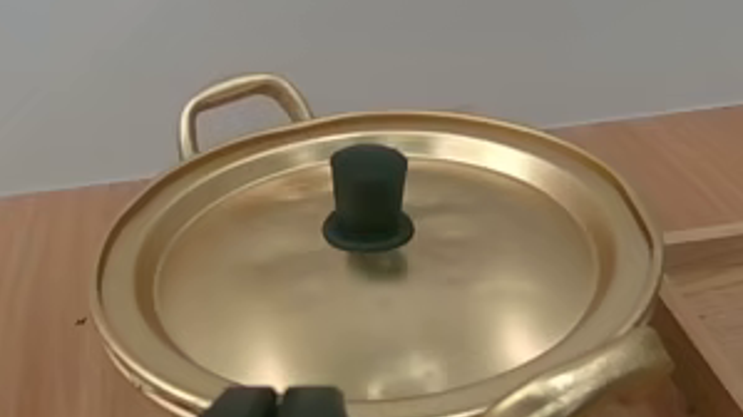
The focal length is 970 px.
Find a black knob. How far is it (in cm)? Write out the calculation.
Position in the image: (369, 197)
Endpoints: (369, 142), (369, 254)
Size in pixels = 254 - 142 = 112 px
True size: about 3.3 cm
Distance from the camera = focal length * true size / size in pixels = 970 * 3.3 / 112 = 28.6 cm
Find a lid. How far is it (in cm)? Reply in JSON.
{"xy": [378, 279], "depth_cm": 27.4}
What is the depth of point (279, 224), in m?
0.304
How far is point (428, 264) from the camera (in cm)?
27.9
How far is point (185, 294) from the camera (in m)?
0.284
